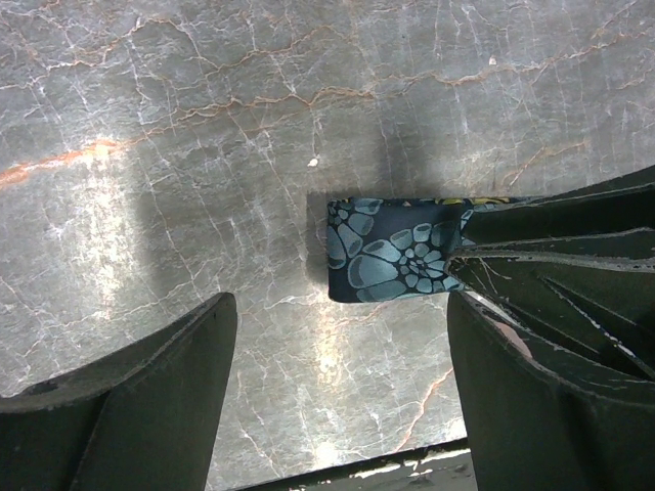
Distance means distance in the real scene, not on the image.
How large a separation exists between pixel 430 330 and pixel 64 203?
0.595ft

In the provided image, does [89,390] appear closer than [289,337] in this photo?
Yes

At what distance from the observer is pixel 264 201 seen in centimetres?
19.9

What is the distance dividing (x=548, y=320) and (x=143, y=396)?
13.9 centimetres

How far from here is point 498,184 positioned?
9.17 inches

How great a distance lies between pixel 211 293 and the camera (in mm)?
200

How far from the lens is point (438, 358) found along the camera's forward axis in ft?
0.795

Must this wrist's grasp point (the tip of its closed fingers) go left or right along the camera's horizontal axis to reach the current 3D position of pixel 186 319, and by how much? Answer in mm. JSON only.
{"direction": "left", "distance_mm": 41}

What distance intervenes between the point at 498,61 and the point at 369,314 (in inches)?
5.67

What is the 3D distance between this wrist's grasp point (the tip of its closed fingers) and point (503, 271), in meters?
0.062

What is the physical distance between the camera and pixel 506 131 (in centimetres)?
22.8

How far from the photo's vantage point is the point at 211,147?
189mm

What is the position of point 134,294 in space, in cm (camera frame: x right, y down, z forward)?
(-8.2, 2.1, 19.1)

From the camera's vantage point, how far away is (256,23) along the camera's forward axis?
18.5 centimetres

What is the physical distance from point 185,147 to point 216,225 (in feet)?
0.114

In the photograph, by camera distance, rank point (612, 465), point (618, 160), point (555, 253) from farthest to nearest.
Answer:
point (618, 160) → point (555, 253) → point (612, 465)

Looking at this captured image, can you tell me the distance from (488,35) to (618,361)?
16.2cm

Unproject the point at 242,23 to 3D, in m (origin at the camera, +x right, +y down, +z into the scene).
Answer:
(-0.035, -0.092, 0.183)

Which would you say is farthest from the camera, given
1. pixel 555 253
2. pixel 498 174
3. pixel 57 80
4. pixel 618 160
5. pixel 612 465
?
pixel 618 160

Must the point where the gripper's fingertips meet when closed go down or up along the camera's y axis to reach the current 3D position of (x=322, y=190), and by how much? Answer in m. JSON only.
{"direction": "up", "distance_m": 0.044}

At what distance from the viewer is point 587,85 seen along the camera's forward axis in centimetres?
23.8

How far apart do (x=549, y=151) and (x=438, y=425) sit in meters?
0.166

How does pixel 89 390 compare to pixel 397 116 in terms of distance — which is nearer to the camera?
pixel 89 390

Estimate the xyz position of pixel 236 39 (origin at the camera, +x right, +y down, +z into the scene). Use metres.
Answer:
(-0.037, -0.085, 0.184)

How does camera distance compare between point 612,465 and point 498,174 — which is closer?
point 612,465

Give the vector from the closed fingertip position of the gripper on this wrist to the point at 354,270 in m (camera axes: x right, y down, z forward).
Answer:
(0.007, -0.009, 0.035)

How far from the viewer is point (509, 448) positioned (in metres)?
0.091
